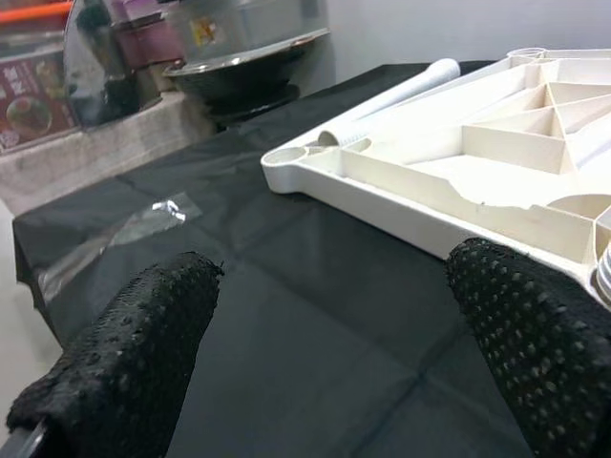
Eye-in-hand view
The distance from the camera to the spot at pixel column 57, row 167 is 92.0 centimeters.
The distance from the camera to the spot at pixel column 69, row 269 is 34.4 centimeters.
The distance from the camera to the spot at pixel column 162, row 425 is 6.7 centimeters.
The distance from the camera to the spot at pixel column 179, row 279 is 7.9 centimeters.
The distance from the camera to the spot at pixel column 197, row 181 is 46.8 centimeters.
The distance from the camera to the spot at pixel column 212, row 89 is 87.2 centimeters.
